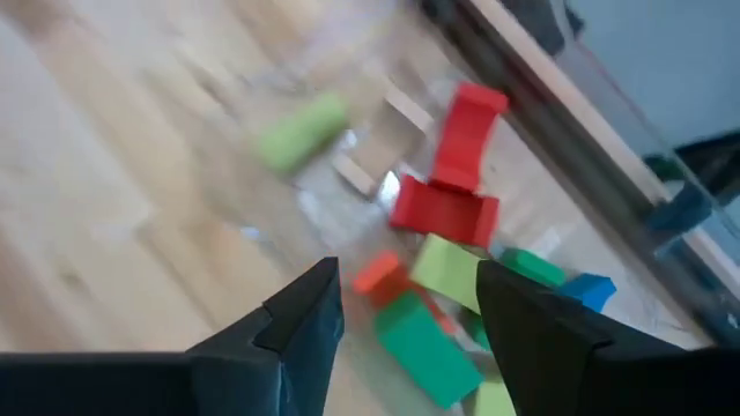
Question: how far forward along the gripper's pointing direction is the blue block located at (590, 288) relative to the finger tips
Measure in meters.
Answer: 0.087

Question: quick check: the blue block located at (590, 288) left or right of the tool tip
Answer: right

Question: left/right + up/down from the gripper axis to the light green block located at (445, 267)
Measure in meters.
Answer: right 0.028, then down 0.049

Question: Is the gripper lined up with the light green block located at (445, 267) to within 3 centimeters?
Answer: no

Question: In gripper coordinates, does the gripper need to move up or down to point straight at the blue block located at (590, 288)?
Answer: down

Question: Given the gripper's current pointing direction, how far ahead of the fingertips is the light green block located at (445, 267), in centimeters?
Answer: 9.1

